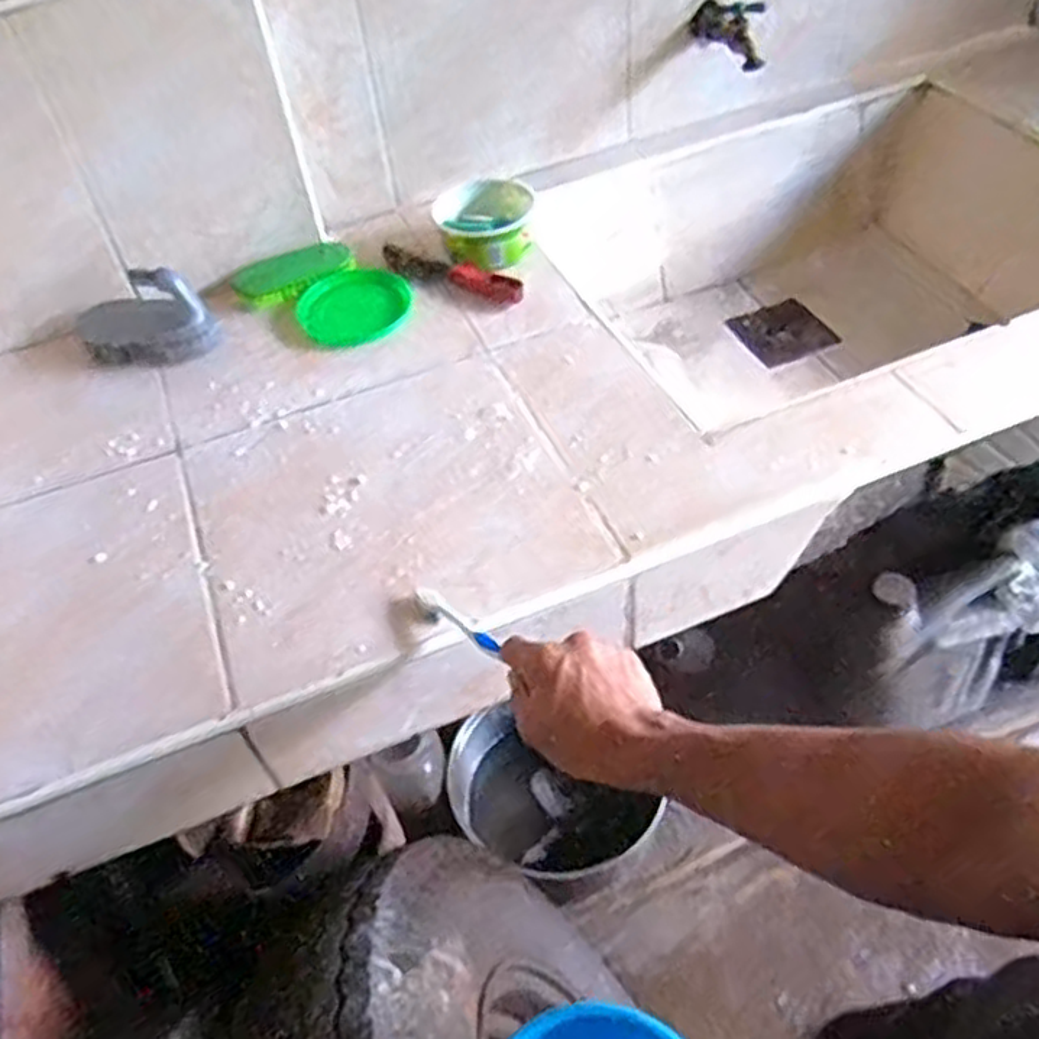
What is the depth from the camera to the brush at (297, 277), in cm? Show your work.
Edges: (232, 292), (354, 255)
True size parallel to the image plane ~ 14.0 cm
Size in pixels = sqrt((354 - 232)**2 + (292 - 255)**2) = 127 px
Focal length ~ 920 px
Distance = focal length * true size / size in pixels = 920 * 14.0 / 127 = 101.4 cm
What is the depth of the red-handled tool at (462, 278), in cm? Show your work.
Edges: (383, 255), (523, 297)
True size parallel to the image plane ~ 15.3 cm
Size in pixels = sqrt((523 - 383)**2 + (297 - 255)**2) = 146 px
Distance = focal length * true size / size in pixels = 920 * 15.3 / 146 = 96.4 cm
